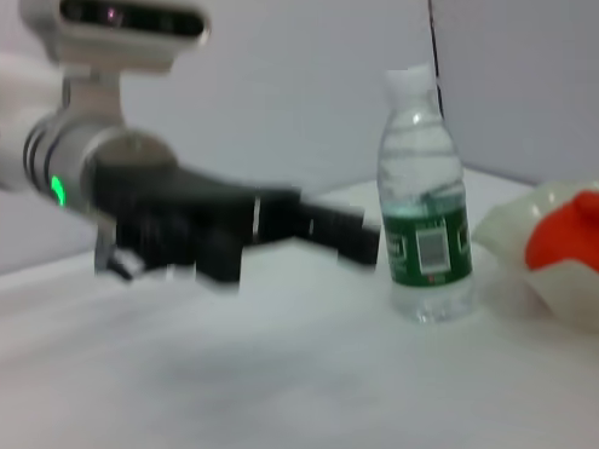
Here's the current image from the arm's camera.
Is the point at (91, 437) less than 110 cm from the camera? Answer yes or no.
Yes

Need depth of the point at (500, 340) from the camera. (in cm)
47.9 cm

How far would I have to move to get from the point at (519, 369) to the point at (500, 340) in a straight line, in cm?
4.2 cm

Give the depth of the point at (560, 306) relative to the camera. (in cm)
46.5 cm

Estimate the camera's range to the point at (519, 369). (in cm)
43.8 cm

I'm trying to figure out if the point at (323, 265) or the point at (571, 399) is closer to the camera. Which?
The point at (571, 399)

Less than 67 cm from the camera: is that where the point at (410, 358) is? Answer yes or no.
Yes

